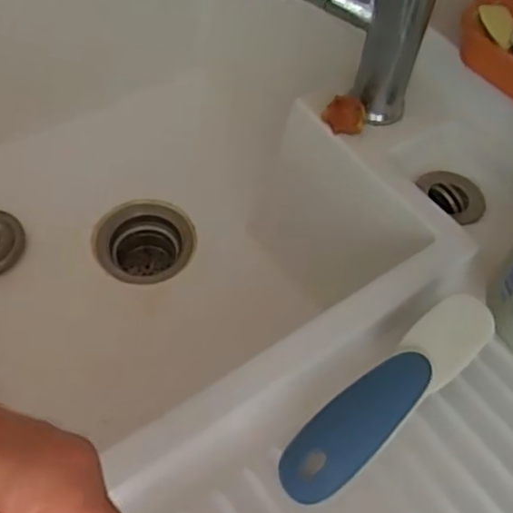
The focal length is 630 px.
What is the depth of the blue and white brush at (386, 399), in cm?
38.8
